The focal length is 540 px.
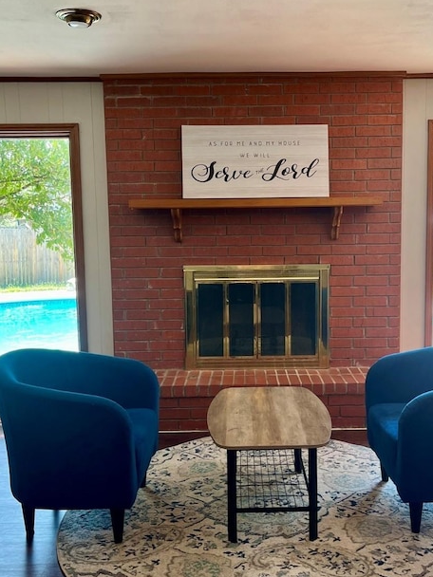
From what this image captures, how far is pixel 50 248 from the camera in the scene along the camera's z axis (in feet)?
13.7

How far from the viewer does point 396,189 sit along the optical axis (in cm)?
385

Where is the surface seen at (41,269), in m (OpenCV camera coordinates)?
(-1.35, -0.15, 4.21)

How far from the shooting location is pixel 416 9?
2564mm

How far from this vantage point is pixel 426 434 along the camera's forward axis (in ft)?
7.42

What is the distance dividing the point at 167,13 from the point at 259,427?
2.02m

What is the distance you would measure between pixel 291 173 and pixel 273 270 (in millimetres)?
717

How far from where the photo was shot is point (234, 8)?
252 cm

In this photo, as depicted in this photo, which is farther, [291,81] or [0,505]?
[291,81]

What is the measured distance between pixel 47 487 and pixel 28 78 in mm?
2849

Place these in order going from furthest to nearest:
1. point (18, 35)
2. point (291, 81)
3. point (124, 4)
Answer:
point (291, 81) > point (18, 35) > point (124, 4)

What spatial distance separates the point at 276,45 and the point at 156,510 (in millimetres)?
2621

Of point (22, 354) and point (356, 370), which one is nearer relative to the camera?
point (22, 354)

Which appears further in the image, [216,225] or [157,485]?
[216,225]

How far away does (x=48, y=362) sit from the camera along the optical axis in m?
2.83

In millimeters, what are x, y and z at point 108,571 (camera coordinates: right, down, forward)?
(-430, 1137, 2221)

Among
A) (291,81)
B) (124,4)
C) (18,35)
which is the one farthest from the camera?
(291,81)

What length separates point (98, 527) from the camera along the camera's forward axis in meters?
2.55

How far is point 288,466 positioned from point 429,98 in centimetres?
276

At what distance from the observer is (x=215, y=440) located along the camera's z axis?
7.75ft

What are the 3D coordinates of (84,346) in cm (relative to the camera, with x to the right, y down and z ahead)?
(-99, 44, 414)

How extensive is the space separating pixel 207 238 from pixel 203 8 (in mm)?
1719

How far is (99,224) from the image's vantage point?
13.2ft
